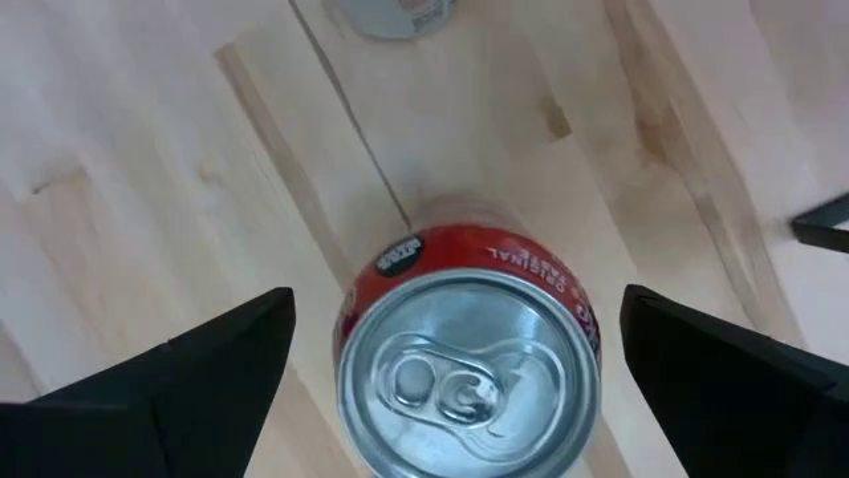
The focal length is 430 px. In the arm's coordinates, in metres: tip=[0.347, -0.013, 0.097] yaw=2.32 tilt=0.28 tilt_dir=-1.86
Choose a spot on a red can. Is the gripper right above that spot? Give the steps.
Red can: pixel (464, 379)
Going straight down, the gripper lands at: (463, 311)
Error right in the picture: about 0.002 m
Error up in the picture: about -0.008 m
Picture right, in the arm's axes = (cos(yaw), sin(yaw)) = (cos(2.32), sin(2.32)) = (-0.681, 0.732)
Picture up, in the arm's axes = (-sin(yaw), cos(yaw)) = (-0.732, -0.681)
Move = error right * picture right + error up * picture up = 0.002 * (-0.681, 0.732) + (-0.008) * (-0.732, -0.681) = (0.004, 0.007) m
Goal = tip + move = (0.347, -0.013) + (0.004, 0.007) = (0.351, -0.006) m
Length of the move = sqrt(0.004^2 + 0.007^2) = 0.008 m
Lined up (within 0.02 m)? 0.008 < 0.02, so yes
